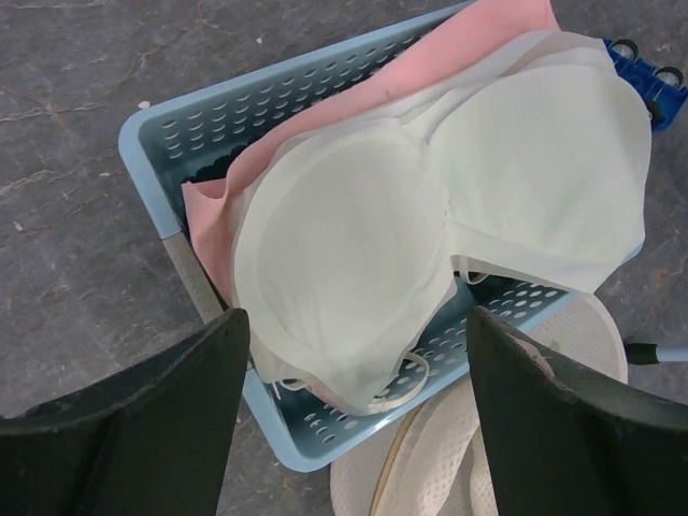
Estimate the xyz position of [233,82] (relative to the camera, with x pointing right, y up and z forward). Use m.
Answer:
(-0.060, 0.096, 0.255)

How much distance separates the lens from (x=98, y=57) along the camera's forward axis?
12.57 inches

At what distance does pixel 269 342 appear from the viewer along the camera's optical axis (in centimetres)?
25.0

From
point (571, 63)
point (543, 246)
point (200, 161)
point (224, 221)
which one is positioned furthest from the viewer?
point (200, 161)

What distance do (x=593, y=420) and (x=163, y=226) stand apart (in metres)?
0.218

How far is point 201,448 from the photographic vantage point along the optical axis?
0.105 m

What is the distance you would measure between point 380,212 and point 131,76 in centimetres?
20.4

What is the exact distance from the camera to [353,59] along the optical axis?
29.2cm

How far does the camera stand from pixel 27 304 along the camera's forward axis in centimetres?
29.2

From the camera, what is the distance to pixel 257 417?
0.241 m

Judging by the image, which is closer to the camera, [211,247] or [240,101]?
[211,247]

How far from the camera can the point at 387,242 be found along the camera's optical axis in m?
0.264

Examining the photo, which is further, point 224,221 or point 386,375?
point 386,375

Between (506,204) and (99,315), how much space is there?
0.883 ft

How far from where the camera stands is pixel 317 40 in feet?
1.197

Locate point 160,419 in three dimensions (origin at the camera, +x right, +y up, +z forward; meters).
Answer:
(-0.033, -0.029, 0.084)

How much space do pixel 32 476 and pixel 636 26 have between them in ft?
1.959

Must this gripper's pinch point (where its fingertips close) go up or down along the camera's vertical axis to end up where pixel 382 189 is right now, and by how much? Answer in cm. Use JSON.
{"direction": "up", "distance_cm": 5.7}

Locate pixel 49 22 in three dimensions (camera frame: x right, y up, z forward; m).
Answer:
(-0.195, 0.157, 0.314)

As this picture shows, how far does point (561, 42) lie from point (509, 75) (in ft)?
0.129

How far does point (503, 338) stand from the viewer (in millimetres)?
110

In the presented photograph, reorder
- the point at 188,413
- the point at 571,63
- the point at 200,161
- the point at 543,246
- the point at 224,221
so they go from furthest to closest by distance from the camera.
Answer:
the point at 200,161 > the point at 543,246 > the point at 571,63 > the point at 224,221 > the point at 188,413

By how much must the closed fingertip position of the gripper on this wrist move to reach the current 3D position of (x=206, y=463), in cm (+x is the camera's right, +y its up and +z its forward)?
(-3.6, -2.9, -4.1)

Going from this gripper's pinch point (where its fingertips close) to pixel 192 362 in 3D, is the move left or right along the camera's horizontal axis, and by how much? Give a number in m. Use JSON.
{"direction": "left", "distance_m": 0.036}

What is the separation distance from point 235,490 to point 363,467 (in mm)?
90

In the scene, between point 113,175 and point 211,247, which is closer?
point 211,247

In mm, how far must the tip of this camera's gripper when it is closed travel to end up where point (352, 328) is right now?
126
